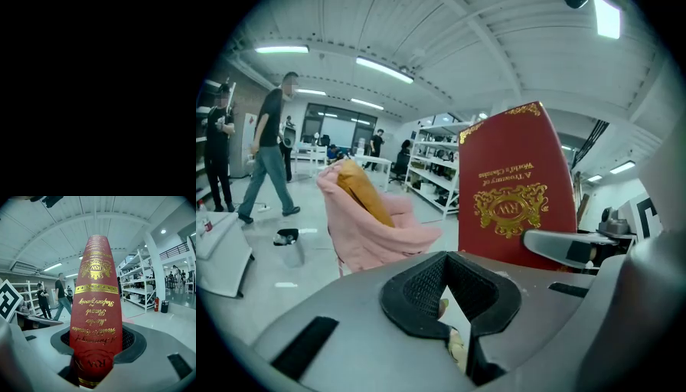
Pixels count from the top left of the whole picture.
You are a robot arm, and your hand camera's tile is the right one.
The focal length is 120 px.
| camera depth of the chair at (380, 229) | 42 centimeters |
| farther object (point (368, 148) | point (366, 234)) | point (368, 148) |
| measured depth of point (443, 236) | 163 centimeters |
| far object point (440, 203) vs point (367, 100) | point (367, 100) |
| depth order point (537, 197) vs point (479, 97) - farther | point (479, 97) |
